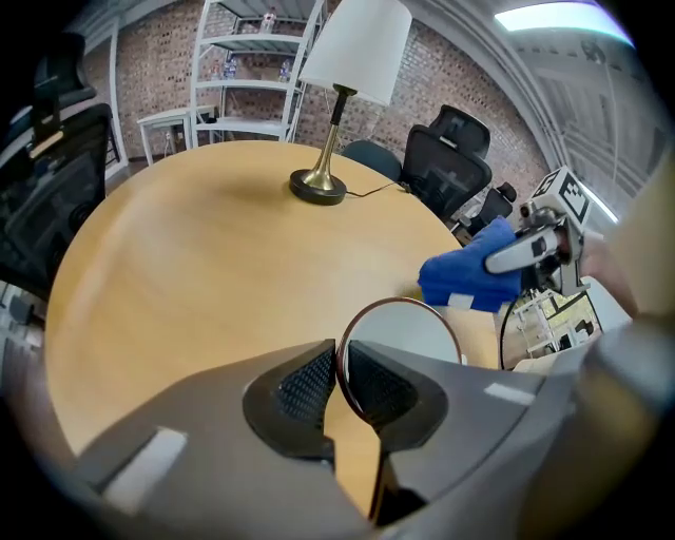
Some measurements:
(1) I want to know how far point x=394, y=175 is from the camera. Measure in cm.
Solution: 89.3cm
(2) I want to know how far the cloth near x=473, y=276 is from the camera. Measure in cm.
Solution: 15.7cm
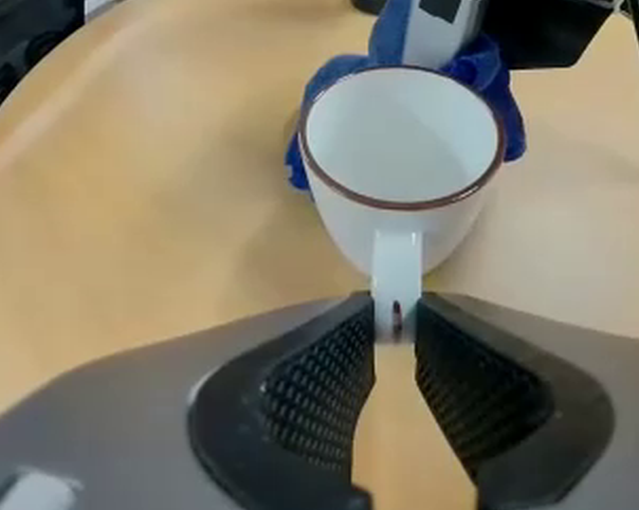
(3) I want to know how far point x=519, y=178 is from the camera. Measure in cm.
Solution: 19.1cm
(4) I want to know how far point x=307, y=299 is from the camera. Measure in cm.
Solution: 18.3cm
